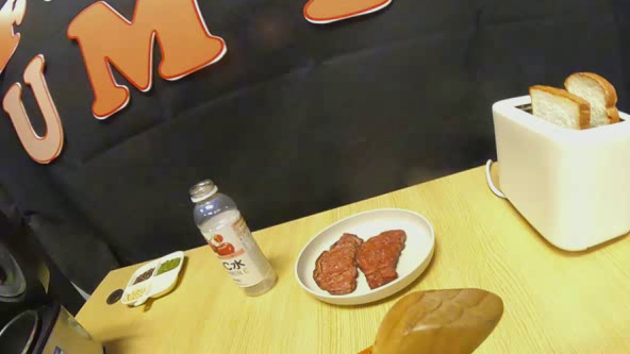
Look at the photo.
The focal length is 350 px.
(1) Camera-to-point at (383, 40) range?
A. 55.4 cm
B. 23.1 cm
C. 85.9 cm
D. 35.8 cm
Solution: A. 55.4 cm
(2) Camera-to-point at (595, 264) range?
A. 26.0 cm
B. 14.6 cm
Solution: A. 26.0 cm
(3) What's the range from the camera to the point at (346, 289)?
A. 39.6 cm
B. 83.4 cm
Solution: A. 39.6 cm
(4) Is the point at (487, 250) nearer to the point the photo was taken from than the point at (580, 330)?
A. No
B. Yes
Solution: A. No
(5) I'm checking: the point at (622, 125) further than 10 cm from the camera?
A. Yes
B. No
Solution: A. Yes
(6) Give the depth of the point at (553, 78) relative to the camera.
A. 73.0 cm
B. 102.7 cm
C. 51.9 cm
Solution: C. 51.9 cm
